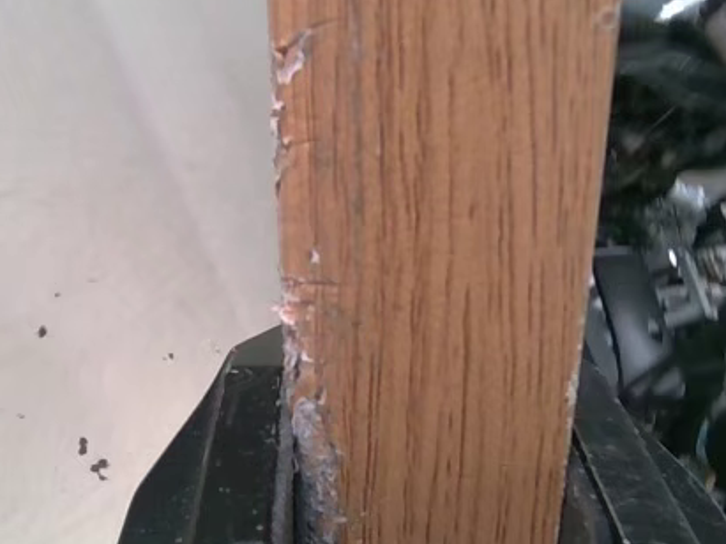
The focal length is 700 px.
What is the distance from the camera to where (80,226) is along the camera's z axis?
0.674 feet

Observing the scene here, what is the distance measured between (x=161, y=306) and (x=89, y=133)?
0.061 meters

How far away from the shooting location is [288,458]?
6.8cm

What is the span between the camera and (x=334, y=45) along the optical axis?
62 mm

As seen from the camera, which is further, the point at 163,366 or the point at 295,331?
the point at 163,366

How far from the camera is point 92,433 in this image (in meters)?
0.179

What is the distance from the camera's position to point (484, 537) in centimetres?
6.7

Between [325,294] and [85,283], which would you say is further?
[85,283]

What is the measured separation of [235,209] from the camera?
26.8cm

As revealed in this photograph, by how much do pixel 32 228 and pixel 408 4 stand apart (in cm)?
16.2

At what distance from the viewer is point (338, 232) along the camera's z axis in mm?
63

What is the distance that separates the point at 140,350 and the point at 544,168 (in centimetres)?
16.6

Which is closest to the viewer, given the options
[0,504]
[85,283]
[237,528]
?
[237,528]

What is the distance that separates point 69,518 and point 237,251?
12.0cm

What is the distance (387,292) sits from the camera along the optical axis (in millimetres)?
64

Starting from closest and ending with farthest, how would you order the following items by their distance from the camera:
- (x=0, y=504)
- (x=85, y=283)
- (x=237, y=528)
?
(x=237, y=528) < (x=0, y=504) < (x=85, y=283)

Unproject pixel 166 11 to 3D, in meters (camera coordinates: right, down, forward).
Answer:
(-0.078, -0.104, 0.281)

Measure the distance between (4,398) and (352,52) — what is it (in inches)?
5.60

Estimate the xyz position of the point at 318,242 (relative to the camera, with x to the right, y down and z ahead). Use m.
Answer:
(-0.004, -0.003, 0.063)

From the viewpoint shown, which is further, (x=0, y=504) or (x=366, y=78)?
(x=0, y=504)

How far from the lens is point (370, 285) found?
0.209 feet

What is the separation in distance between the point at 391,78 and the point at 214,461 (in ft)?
0.130

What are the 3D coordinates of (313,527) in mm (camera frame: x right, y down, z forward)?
(-5, 26, 68)
